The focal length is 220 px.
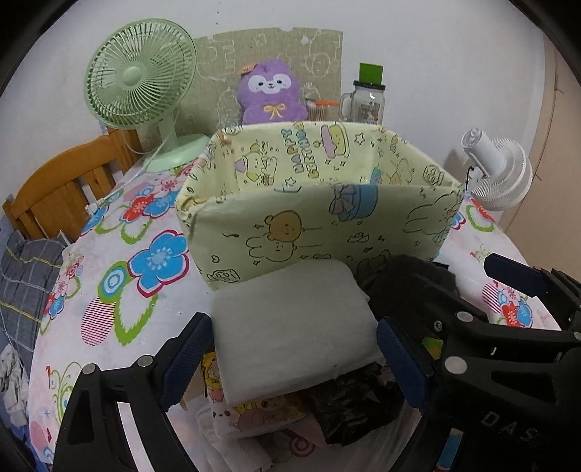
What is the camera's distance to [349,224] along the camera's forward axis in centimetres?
12.5

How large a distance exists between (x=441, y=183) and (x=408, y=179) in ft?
0.149

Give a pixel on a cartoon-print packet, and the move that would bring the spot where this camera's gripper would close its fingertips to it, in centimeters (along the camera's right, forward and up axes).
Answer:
(261, 410), offset (-1.6, -3.7, -4.6)

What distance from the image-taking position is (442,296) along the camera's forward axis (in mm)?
83

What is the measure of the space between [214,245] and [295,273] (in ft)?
0.169

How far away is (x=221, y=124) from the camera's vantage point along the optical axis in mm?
487

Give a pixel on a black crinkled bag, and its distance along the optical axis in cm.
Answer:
(360, 407), 8.7 cm

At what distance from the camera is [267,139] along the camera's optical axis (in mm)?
219

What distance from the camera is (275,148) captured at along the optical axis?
22.7cm

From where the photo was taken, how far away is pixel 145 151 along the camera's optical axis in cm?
48.1

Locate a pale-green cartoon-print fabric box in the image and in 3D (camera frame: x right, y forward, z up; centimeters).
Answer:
[320,225], at (1.5, 12.3, 1.6)

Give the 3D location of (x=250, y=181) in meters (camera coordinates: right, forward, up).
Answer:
(-0.051, 0.253, 0.086)

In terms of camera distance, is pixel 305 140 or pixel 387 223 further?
pixel 305 140

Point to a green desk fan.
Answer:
[140, 78]

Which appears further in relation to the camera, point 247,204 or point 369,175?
point 369,175

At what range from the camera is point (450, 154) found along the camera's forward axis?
61.0cm

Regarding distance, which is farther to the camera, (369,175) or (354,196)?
(369,175)

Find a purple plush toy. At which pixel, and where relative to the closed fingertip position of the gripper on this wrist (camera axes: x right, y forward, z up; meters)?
(271, 93), offset (-0.044, 0.234, 0.359)

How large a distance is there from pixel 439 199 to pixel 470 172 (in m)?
0.639

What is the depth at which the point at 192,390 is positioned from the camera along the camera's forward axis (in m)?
0.117

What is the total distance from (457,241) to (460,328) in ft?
0.719

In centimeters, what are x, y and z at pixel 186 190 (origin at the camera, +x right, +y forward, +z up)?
(-6.4, 11.9, 3.8)
